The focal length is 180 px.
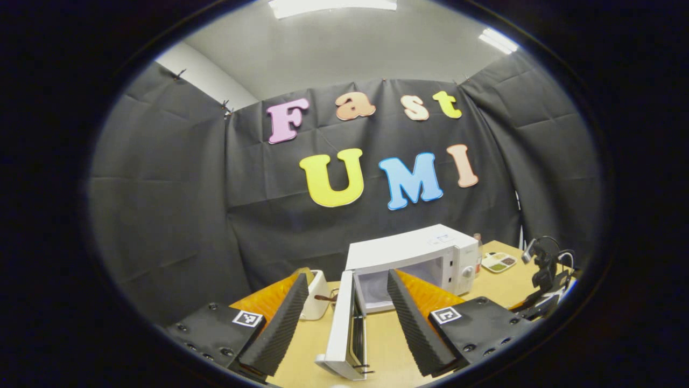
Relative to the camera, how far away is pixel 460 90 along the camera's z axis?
970 mm

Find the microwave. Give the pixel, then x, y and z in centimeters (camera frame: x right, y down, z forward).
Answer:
(414,258), at (21.3, 21.2, 45.4)

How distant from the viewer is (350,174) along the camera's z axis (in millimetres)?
920

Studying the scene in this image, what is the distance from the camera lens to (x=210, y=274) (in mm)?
563

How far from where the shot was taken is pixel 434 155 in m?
0.940

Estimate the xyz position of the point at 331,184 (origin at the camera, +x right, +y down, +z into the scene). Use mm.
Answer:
(-66, -74, 925)

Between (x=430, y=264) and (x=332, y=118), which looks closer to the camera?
(x=430, y=264)

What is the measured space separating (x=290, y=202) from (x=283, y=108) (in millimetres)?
743

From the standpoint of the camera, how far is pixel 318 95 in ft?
3.325

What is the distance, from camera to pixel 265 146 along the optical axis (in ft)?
3.103

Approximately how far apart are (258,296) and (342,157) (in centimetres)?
90.5

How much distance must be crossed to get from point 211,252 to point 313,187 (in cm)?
67.7

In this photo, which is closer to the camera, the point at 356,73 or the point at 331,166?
the point at 331,166

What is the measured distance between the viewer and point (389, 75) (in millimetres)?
1727

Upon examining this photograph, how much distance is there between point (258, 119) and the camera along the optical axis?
970mm

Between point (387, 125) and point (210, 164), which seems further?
point (387, 125)

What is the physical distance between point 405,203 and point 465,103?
116.3 centimetres

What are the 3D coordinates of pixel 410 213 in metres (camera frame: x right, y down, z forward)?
(0.379, 0.108, 0.909)
